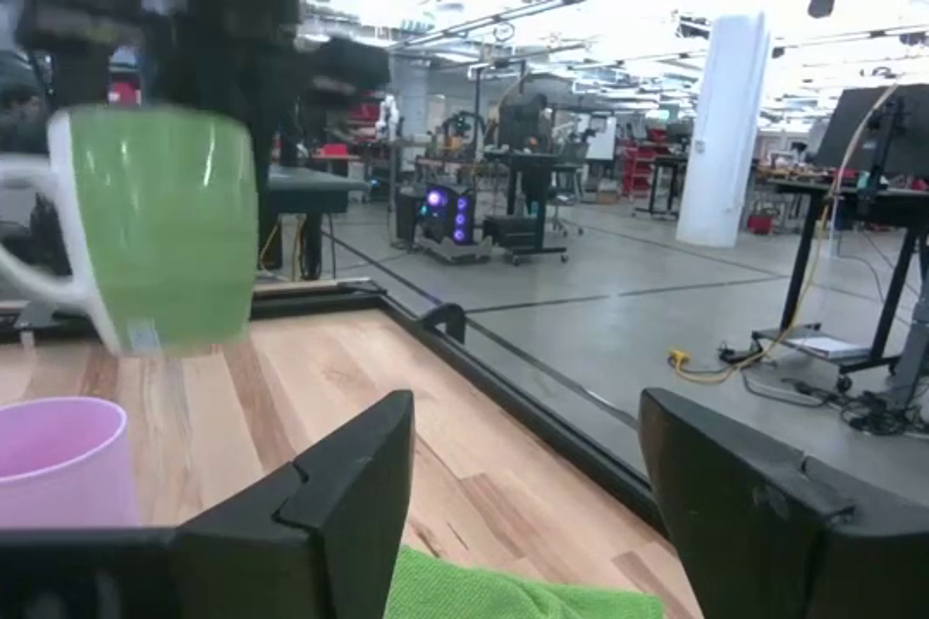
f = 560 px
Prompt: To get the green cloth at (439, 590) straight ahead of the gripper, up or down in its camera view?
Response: down

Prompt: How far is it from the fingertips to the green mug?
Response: around 21.2 cm

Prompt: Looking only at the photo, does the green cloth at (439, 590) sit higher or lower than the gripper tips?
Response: lower

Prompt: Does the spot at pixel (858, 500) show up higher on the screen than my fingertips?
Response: no

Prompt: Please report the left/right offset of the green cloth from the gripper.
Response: left by 2.6 cm

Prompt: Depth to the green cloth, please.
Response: around 25.4 cm

